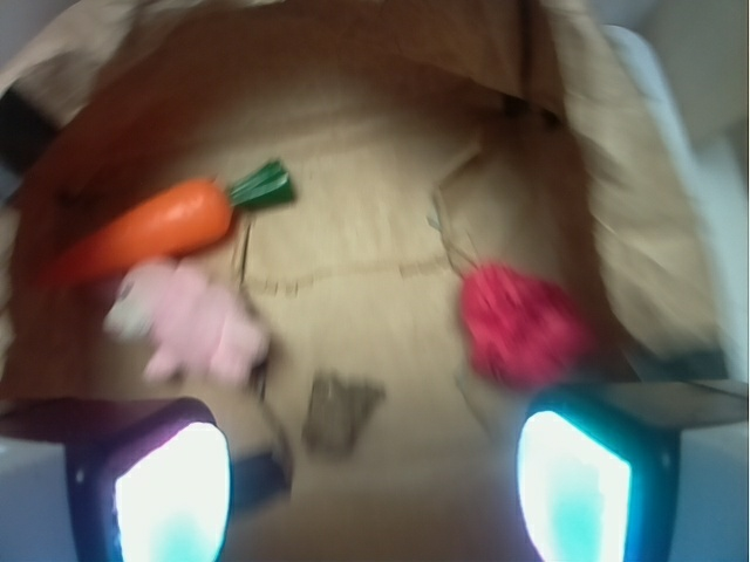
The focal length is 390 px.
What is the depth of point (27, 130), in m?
0.116
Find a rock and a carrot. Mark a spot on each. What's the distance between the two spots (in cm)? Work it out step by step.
Rock: pixel (340, 411), depth ~ 17.2 cm
Carrot: pixel (157, 228), depth ~ 17.8 cm
Difference across the image ~ 11.9 cm
Depth difference = 17.8 - 17.2 = 0.6 cm
Straight-line distance = sqrt(difference across the image**2 + depth difference**2) = sqrt(11.9**2 + 0.6**2) = 11.9 cm
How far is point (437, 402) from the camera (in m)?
0.174
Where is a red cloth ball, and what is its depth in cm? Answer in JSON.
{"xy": [522, 323], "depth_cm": 14.5}
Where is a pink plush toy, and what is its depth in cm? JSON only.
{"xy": [193, 328], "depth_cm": 16.1}
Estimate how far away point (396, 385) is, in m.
0.177
